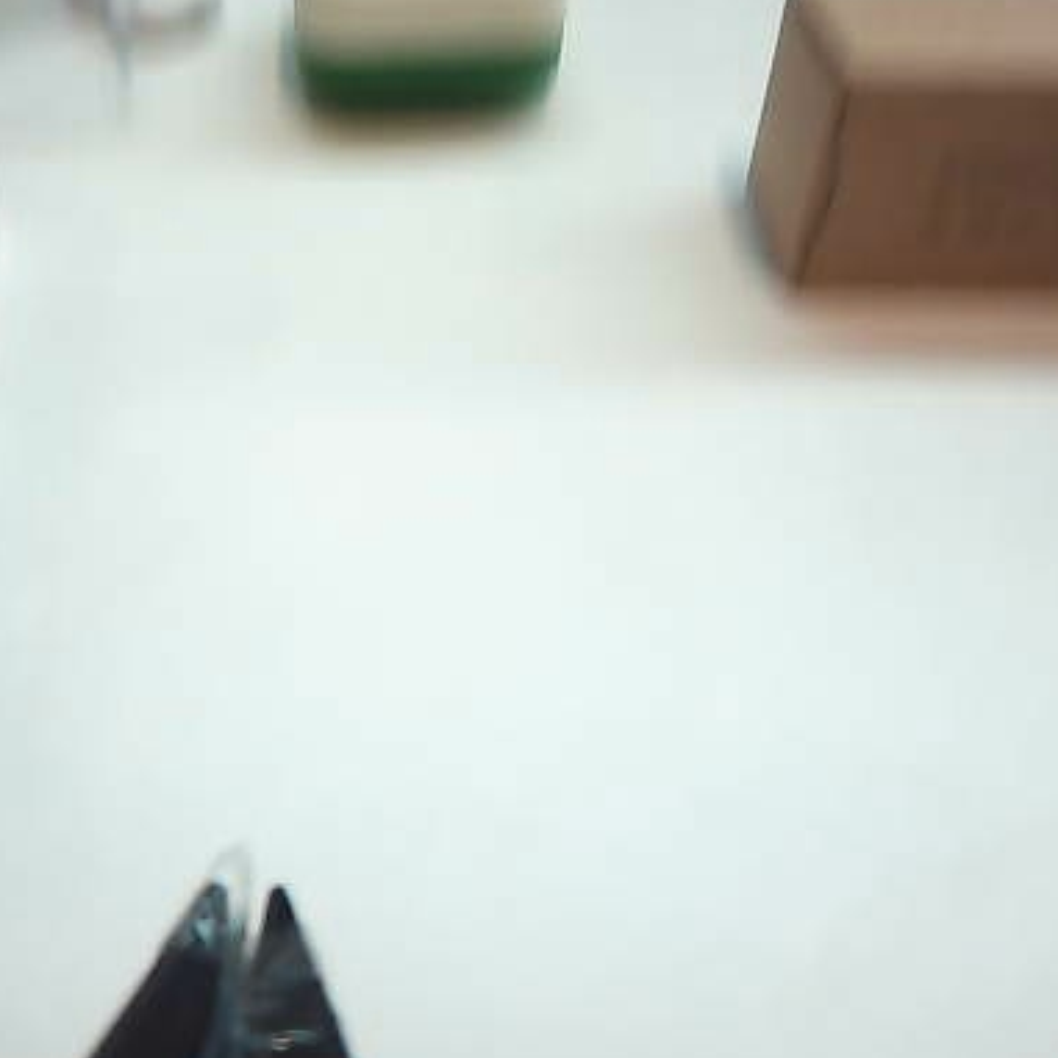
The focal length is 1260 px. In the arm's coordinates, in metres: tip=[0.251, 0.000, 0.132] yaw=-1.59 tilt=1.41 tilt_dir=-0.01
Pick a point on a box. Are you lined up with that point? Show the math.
Box: at (964, 137)
Where the gripper would land if lowered vertically: below the picture
Error right in the picture: about 0.149 m
Error up in the picture: about 0.235 m
Picture right, in the arm's axes = (cos(yaw), sin(yaw)) = (cos(-1.59), sin(-1.59)) = (-0.019, -1.000)
Picture up, in the arm's axes = (-sin(yaw), cos(yaw)) = (1.000, -0.019)
Move = error right * picture right + error up * picture up = 0.149 * (-0.019, -1.000) + 0.235 * (1.000, -0.019) = (0.232, -0.153) m
Goal = tip + move = (0.251, 0.000) + (0.232, -0.153) = (0.483, -0.153) m
Length of the move = sqrt(0.232^2 + (-0.153)^2) = 0.278 m
Lined up (within 0.02 m)? 0.278 >= 0.02, so no
